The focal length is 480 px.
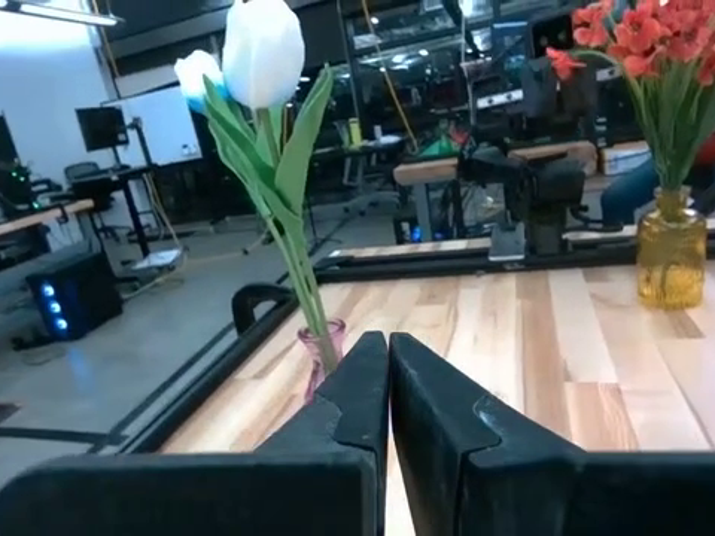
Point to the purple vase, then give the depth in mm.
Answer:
[318, 350], 361 mm

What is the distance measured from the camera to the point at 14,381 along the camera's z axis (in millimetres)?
2749

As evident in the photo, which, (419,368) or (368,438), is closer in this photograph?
(368,438)

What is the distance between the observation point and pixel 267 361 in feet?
1.909

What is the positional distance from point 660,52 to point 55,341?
3.741 metres

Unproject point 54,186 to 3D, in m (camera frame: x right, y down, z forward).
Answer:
(-2.461, -0.659, 3.810)

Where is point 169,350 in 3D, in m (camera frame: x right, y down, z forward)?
(-1.106, 0.484, 2.779)

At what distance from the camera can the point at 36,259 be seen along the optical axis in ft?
10.938

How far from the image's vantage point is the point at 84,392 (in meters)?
2.470

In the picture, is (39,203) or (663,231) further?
(39,203)

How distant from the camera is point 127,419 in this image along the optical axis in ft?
7.011

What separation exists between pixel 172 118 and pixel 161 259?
1.645m

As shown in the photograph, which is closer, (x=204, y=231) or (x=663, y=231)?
(x=663, y=231)

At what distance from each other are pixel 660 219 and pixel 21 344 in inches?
151.39

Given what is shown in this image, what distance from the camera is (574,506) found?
3.7 cm

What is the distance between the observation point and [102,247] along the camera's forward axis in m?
3.549

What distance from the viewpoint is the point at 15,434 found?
217.8 cm

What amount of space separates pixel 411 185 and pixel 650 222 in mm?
1572
